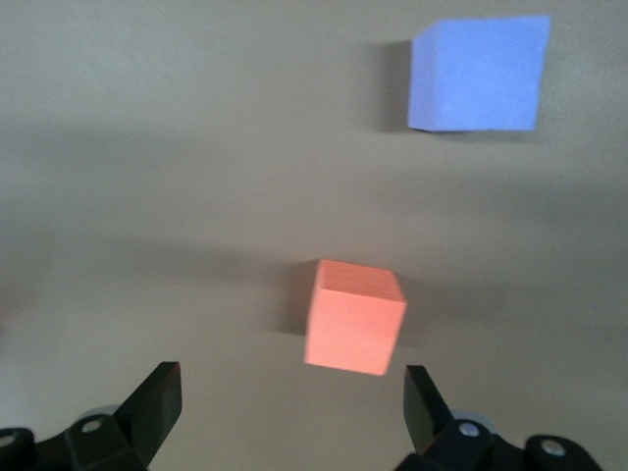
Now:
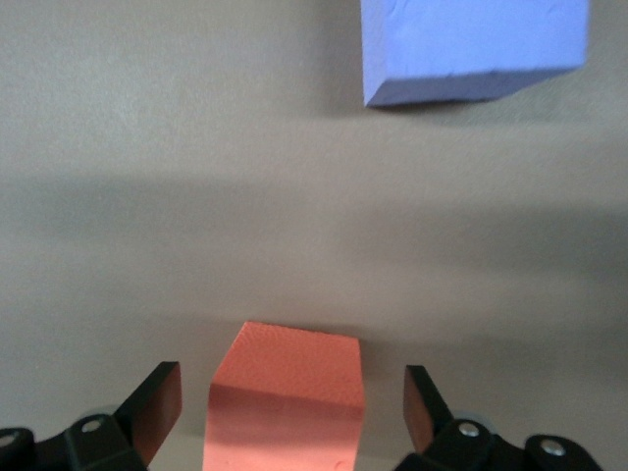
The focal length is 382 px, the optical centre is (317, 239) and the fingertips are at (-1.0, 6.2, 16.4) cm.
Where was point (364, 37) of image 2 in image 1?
[413, 88]
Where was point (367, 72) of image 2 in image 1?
[414, 112]
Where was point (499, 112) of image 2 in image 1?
[489, 136]
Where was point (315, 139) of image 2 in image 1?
[373, 144]
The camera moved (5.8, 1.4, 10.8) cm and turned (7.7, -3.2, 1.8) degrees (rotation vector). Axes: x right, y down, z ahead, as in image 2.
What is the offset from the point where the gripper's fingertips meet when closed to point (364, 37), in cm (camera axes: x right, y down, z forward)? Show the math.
In image 1: (413, 88)
Lens distortion: small
Without the rotation = (413, 88) rotated by (-7.7, 3.2, -1.8) degrees = (427, 140)
Shift in y = 140 - 37 = 103 px
Pixels from centre = 140 - 239 = -99 px
Depth = (focal length * move down - pixels from centre * move ahead) / shift = (382 * 1.4 - (-99) * 10.8) / 103 = (534.8 - (-1069.2)) / 103 = 1604 / 103 = 15.6 cm
Right of the camera = (x - centre x) * depth / focal length = (364 - 317) * 15.6 / 382 = 1.9 cm
Down from the camera = (y - centre y) * depth / focal length = (37 - 239) * 15.6 / 382 = -8.2 cm
Offset = (right, down, depth) - fingertips = (1.9, -8.2, 15.6) - (-1.0, 6.2, 16.4) = (2.9, -14.4, -0.8) cm
Is that point where the fingertips would close? no
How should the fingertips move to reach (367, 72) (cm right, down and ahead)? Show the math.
In image 1: (414, 112)
Lens distortion: small
Without the rotation = (414, 112) rotated by (-7.7, 3.2, -1.8) degrees = (430, 162)
Shift in y = 162 - 72 = 90 px
Pixels from centre = 162 - 239 = -77 px
Depth = (focal length * move down - pixels from centre * move ahead) / shift = (382 * 1.4 - (-77) * 10.8) / 90 = (534.8 - (-831.6)) / 90 = 1366.4 / 90 = 15.2 cm
Right of the camera = (x - centre x) * depth / focal length = (367 - 317) * 15.2 / 382 = 2.0 cm
Down from the camera = (y - centre y) * depth / focal length = (72 - 239) * 15.2 / 382 = -6.6 cm
Offset = (right, down, depth) - fingertips = (2.0, -6.6, 15.2) - (-1.0, 6.2, 16.4) = (3.0, -12.8, -1.2) cm
Is that point where the fingertips would close? no
